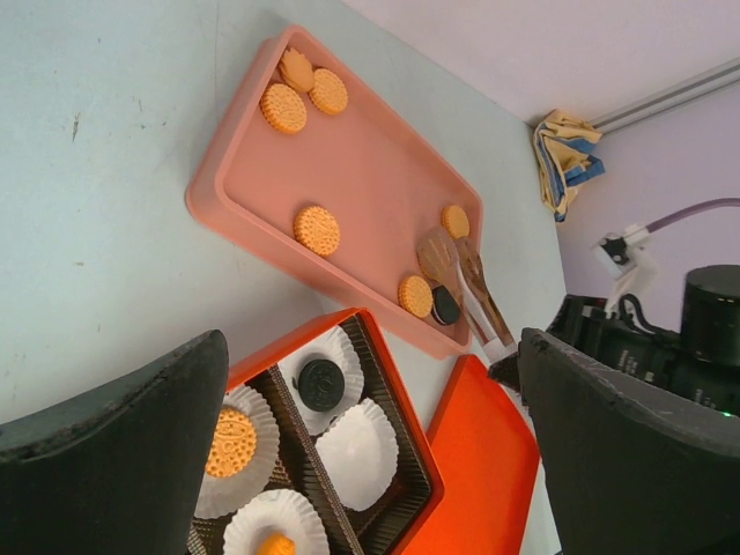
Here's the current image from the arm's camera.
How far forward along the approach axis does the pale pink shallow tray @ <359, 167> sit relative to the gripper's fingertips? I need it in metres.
0.354m.
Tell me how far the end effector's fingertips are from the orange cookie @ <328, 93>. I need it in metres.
0.418m.
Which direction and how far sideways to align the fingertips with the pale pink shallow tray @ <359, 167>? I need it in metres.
Left: 0.017m.
